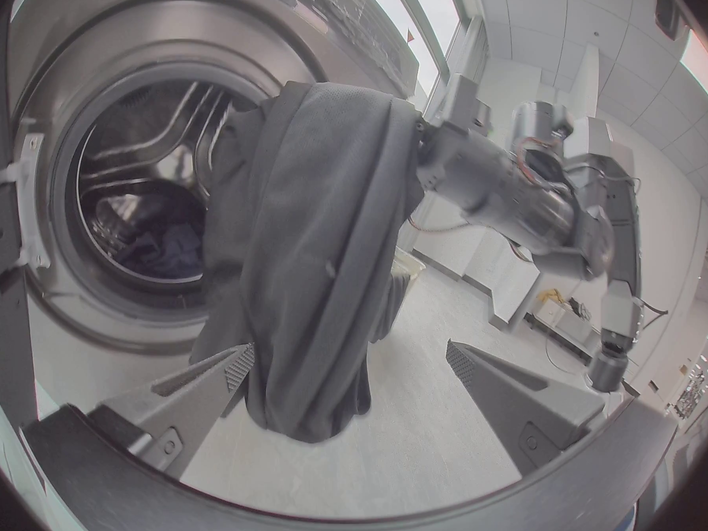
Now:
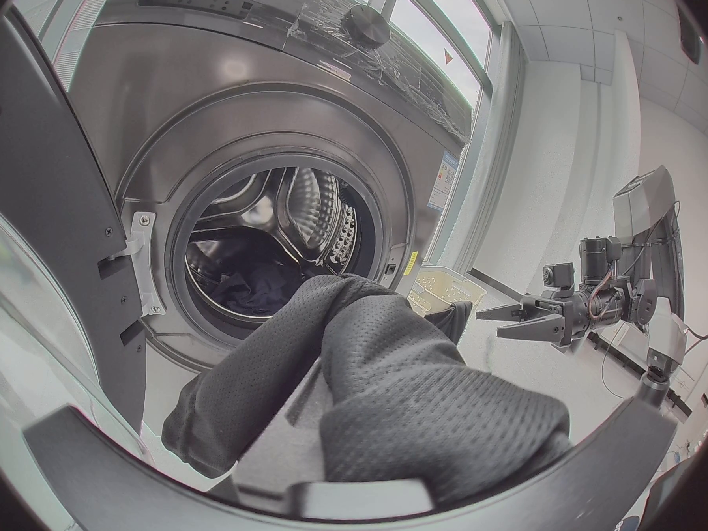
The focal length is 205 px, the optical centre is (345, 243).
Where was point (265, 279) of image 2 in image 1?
[178, 239]
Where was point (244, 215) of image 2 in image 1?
[161, 166]
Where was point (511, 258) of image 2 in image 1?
[450, 240]
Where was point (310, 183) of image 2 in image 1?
hidden
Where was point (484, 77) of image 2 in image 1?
[443, 64]
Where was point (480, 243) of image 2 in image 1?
[421, 224]
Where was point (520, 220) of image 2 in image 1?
hidden
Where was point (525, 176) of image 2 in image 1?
hidden
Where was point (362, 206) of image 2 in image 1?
hidden
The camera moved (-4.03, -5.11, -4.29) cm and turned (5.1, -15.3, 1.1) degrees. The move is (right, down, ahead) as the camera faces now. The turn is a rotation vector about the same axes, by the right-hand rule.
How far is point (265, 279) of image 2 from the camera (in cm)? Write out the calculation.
In image 1: (178, 239)
Lens distortion: too large to triangulate
Estimated depth ~ 43.8 cm
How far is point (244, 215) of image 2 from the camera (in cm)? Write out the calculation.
In image 1: (161, 166)
Lens distortion: too large to triangulate
Estimated depth ~ 47.4 cm
